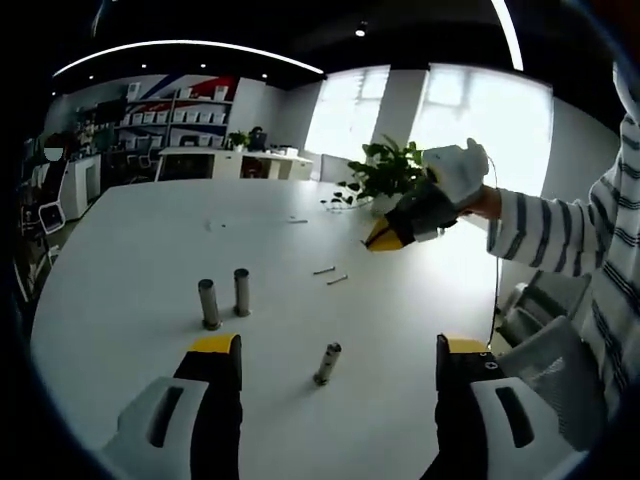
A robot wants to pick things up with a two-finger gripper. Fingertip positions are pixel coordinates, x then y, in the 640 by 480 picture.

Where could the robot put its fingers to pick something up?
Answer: [[226, 291], [256, 292]]

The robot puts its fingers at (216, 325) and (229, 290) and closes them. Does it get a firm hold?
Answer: No

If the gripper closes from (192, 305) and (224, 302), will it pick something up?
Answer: Yes

